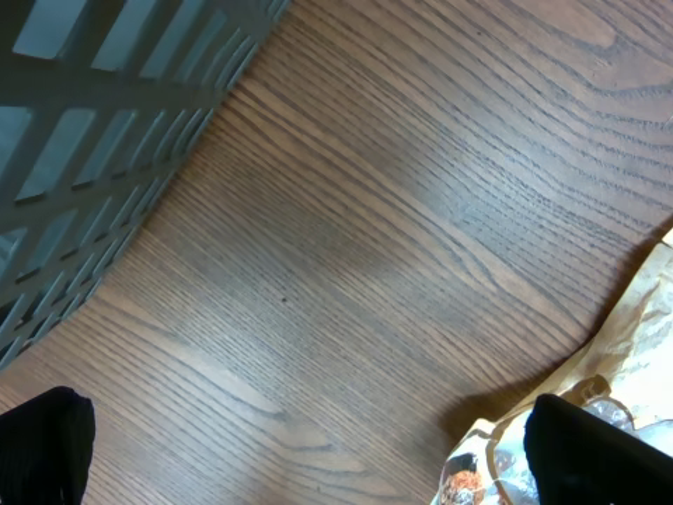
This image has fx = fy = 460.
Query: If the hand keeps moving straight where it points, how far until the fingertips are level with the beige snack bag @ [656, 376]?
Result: 11.0 cm
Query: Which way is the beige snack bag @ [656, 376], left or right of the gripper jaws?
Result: right
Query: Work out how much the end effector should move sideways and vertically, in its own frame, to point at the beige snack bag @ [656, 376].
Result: 18.2 cm right and 8.6 cm down
